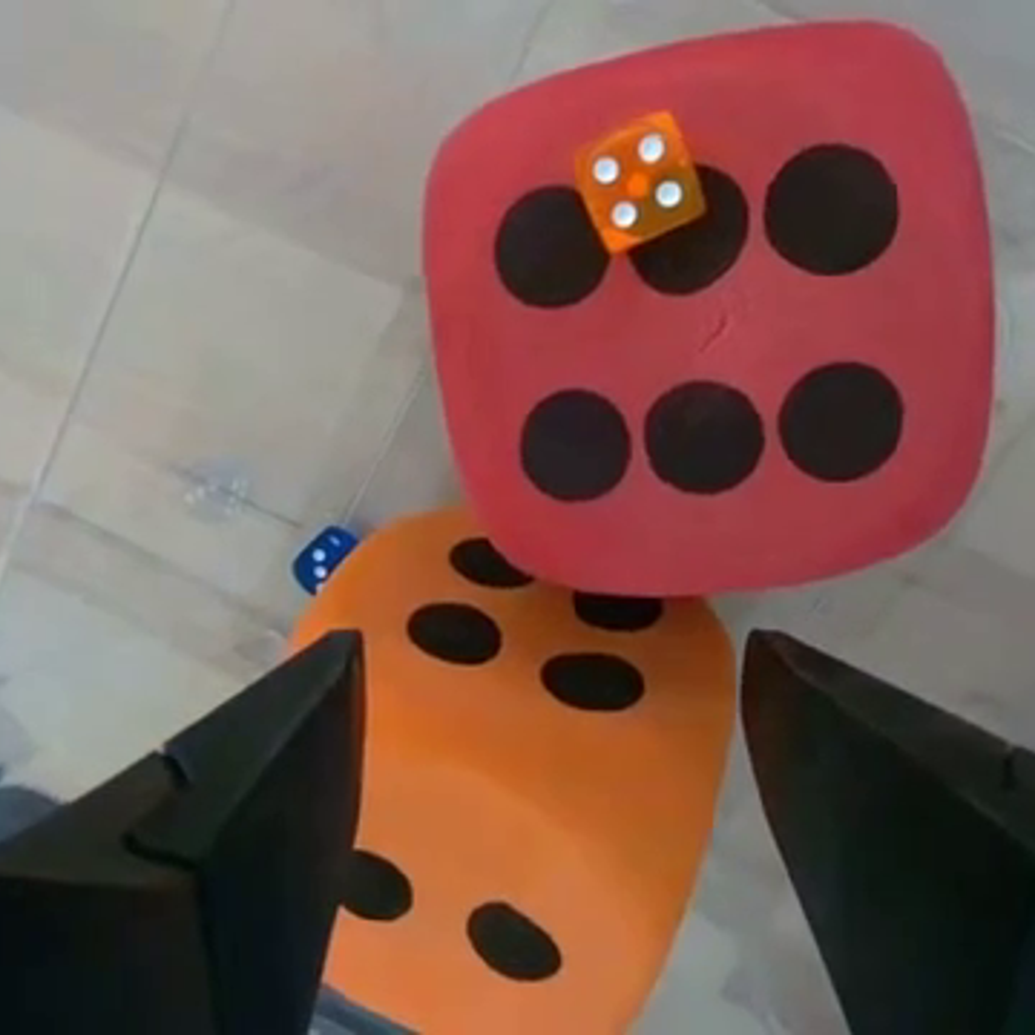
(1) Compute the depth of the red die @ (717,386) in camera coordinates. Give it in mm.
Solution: Seen from the camera, the red die @ (717,386) lies at a depth of 134 millimeters.
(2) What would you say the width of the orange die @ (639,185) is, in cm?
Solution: To grasp the orange die @ (639,185), the gripper must open about 1.4 centimeters.
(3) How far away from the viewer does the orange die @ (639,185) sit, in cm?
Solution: The orange die @ (639,185) is at a depth of 12.3 centimeters.
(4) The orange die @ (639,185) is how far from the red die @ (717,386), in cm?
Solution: A string stretched from the red die @ (717,386) to the orange die @ (639,185) would measure 3.0 centimeters.
